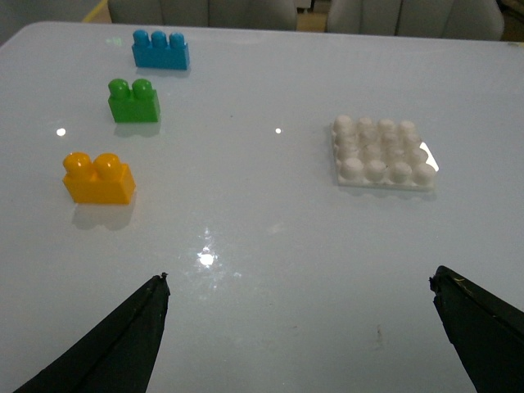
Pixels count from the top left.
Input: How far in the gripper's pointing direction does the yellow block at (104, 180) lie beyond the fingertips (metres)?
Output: 0.238
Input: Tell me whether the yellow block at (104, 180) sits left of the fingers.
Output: Yes
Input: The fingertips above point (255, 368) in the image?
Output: Yes
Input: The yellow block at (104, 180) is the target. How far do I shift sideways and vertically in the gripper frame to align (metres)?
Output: 0.178 left and 0.087 down
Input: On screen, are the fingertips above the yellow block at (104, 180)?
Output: No
